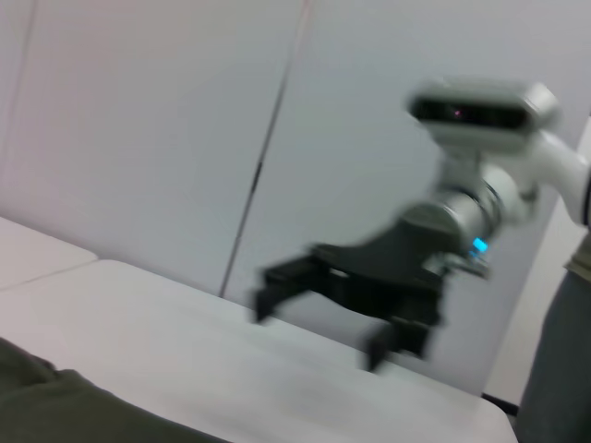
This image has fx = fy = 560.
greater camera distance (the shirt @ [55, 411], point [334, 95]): point [334, 95]
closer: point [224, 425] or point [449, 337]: point [224, 425]
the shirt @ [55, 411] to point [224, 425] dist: 14cm
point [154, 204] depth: 81cm
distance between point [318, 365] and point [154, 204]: 33cm
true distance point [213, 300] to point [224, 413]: 29cm
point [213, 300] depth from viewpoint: 79cm
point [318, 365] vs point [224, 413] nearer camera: point [224, 413]
